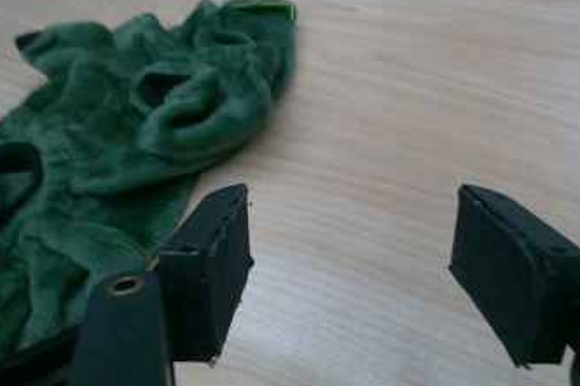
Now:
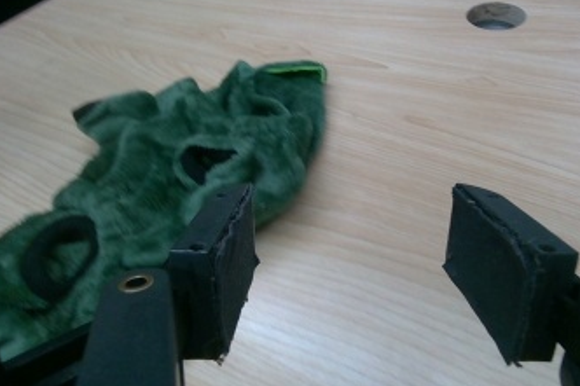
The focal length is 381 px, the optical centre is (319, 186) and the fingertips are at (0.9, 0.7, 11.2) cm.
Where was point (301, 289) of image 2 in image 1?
[266, 217]
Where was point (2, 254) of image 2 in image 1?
out of view
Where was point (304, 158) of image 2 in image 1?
[270, 85]
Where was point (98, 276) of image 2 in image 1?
[43, 203]
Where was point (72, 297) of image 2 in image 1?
[13, 226]
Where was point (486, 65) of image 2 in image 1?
[459, 10]
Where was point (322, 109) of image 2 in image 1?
[291, 45]
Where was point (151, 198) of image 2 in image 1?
[104, 126]
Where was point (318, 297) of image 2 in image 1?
[285, 224]
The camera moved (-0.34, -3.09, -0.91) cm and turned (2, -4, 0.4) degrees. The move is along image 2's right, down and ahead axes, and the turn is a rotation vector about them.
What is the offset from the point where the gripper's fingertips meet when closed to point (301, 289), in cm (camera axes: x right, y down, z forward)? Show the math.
Match in image 1: (266, 217)
Lens distortion: small
With the camera's turn undone = (266, 217) rotated by (-2, 4, -0.4) degrees = (293, 230)
Disparity in y = 230 - 289 = -59 px
Pixels from centre = 230 - 186 = 44 px
Depth = (focal length · move down - pixels from centre · move ahead) / disparity = (381 · (-3.09) - 44 · (-0.91)) / (-59) = (-1177.29 - (-40.04)) / (-59) = -1137.25 / (-59) = 19.3 cm
Right of the camera = (x - centre x) · depth / focal length = (301 - 319) · 19.3 / 381 = -0.9 cm
Down from the camera = (y - centre y) · depth / focal length = (289 - 186) · 19.3 / 381 = 5.2 cm
From the fingertips = (right, down, depth) - fingertips = (-0.9, 5.2, 19.3) - (0.9, 0.7, 11.2) = (-1.8, 4.5, 8.1) cm
Would closing now pinch that exact spot? no
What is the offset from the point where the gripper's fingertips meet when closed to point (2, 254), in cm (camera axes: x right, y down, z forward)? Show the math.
Match in image 1: out of view, so can't triangulate
Depth ≈ 19.4 cm
Right of the camera ≈ -16.3 cm
Down from the camera ≈ 3.5 cm
From the fingertips = (right, down, depth) - fingertips = (-16.3, 3.5, 19.4) - (0.9, 0.7, 11.2) = (-17.2, 2.8, 8.2) cm
Would closing now pinch that exact spot? no
